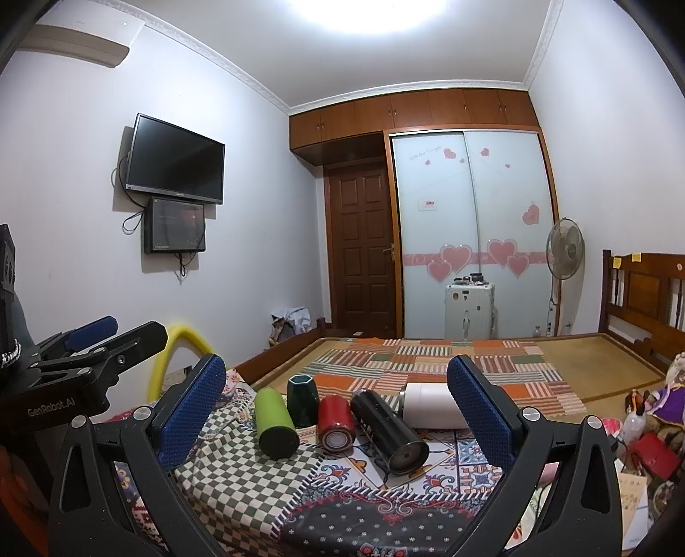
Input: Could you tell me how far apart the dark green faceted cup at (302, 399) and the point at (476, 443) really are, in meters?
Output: 0.317 m
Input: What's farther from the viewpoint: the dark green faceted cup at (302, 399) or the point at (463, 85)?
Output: the point at (463, 85)
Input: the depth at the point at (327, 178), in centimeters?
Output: 305.6 cm
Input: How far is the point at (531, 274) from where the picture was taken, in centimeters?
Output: 181.6 cm
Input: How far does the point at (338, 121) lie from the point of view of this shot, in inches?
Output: 89.6 in
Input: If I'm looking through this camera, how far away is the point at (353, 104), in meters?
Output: 2.194 m
